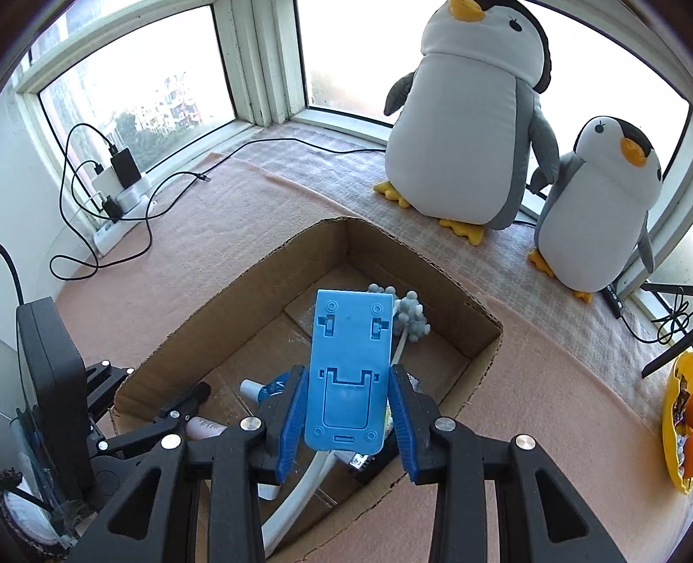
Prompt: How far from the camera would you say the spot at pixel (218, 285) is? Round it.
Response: 27 centimeters.

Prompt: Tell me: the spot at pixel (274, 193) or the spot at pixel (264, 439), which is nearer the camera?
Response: The spot at pixel (264, 439).

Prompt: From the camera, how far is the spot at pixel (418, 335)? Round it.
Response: 20 centimeters.

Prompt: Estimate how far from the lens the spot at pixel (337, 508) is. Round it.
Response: 15 centimeters.

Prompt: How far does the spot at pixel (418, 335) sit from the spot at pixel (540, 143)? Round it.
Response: 23 centimeters.

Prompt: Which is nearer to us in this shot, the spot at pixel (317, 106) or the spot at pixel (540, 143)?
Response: The spot at pixel (540, 143).

